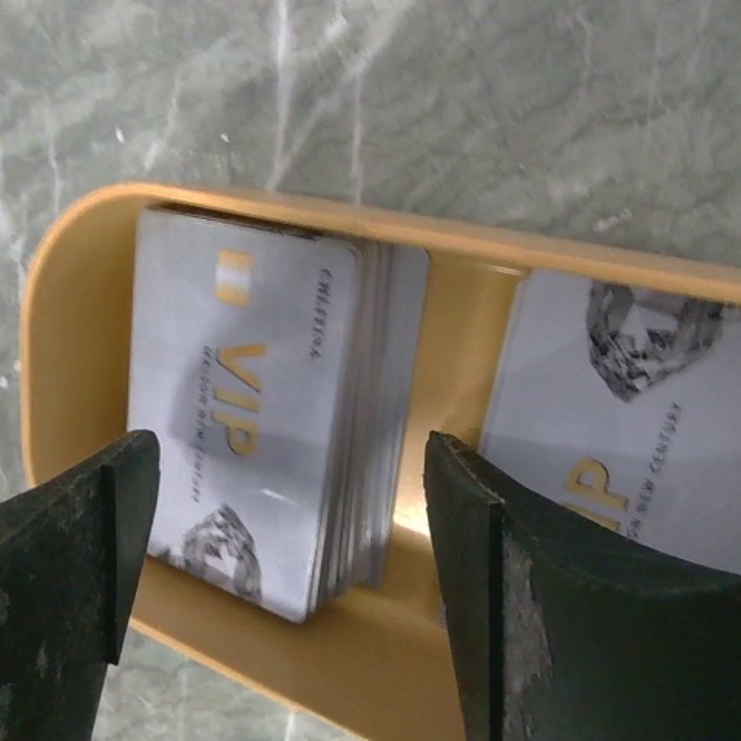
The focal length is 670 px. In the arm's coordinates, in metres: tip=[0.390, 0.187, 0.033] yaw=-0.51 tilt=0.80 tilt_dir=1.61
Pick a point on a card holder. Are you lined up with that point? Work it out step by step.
Card holder: at (357, 664)
Going straight down, the gripper lands at: (292, 451)
Error right in the image ~ 0.018 m
Error up in the image ~ -0.046 m
Image right, in the arm's axes = (cos(yaw), sin(yaw)) = (cos(-0.51), sin(-0.51)) = (0.873, -0.488)
Image up, in the arm's axes = (-sin(yaw), cos(yaw)) = (0.488, 0.873)
Move = error right * image right + error up * image up = 0.018 * (0.873, -0.488) + (-0.046) * (0.488, 0.873) = (-0.007, -0.049) m
Target = tip + move = (0.390, 0.187) + (-0.007, -0.049) = (0.383, 0.138) m
Length of the move = sqrt((-0.007)**2 + (-0.049)**2) = 0.049 m
Lined up (within 0.02 m)? 0.049 >= 0.02, so no
